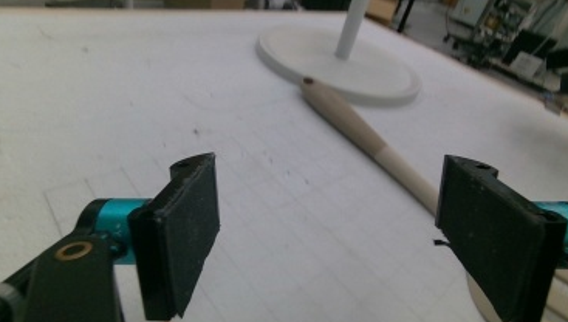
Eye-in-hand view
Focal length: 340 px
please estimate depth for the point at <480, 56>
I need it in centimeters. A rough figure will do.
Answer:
289 centimeters
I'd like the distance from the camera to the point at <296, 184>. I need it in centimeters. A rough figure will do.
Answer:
23 centimeters
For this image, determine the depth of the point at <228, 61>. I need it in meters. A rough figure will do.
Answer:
0.36 meters
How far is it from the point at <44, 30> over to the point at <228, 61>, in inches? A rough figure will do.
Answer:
7 inches
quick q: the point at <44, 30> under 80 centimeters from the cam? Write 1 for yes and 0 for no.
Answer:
1
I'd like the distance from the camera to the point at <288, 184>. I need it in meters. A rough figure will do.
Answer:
0.22 meters
